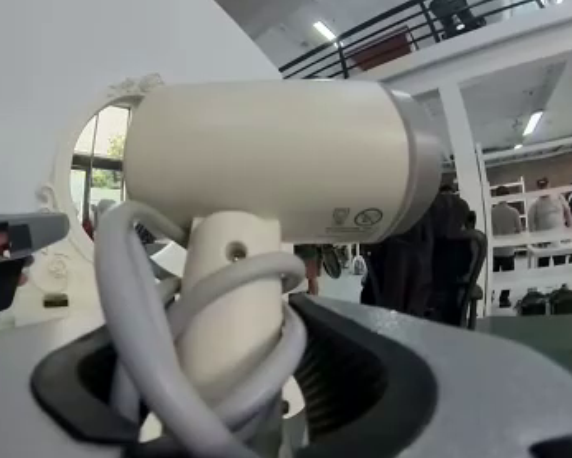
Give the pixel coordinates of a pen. I can't find the pen in this picture.
Where along the depth axis is the surface at (x=93, y=46), counting from the camera (millimeters)? 518 millimetres
Along the viewing direction, how far away is the surface at (x=342, y=56) (millimeters)? 3058 millimetres
